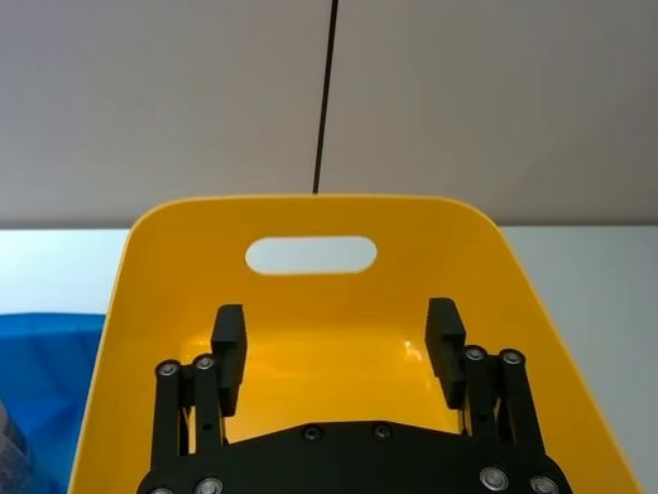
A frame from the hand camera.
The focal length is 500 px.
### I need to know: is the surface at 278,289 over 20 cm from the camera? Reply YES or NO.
YES

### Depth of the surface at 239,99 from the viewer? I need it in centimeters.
36.4 cm from the camera.

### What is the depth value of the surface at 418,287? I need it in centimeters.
32.5 cm or so.

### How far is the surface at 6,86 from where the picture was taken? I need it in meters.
That's 0.330 m.

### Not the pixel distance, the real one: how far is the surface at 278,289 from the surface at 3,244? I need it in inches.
My estimate is 9.2 in.

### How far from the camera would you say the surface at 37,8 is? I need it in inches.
I'd say 11.8 in.

